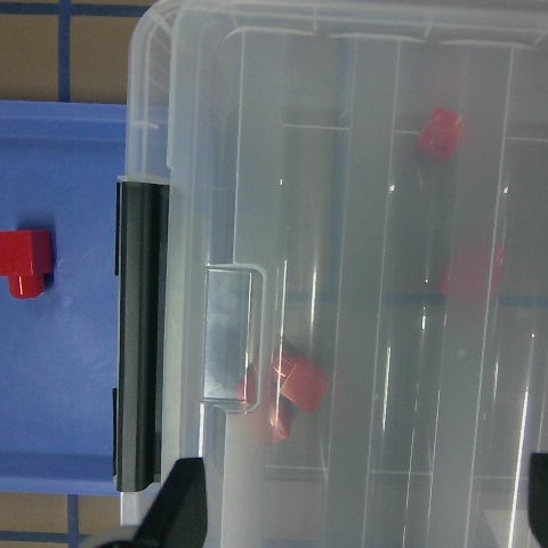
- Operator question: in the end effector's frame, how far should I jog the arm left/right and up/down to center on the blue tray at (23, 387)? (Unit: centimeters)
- 28.5 cm to the left / 7.9 cm down
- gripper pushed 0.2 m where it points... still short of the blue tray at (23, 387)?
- yes
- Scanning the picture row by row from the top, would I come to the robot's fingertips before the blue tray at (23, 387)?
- no
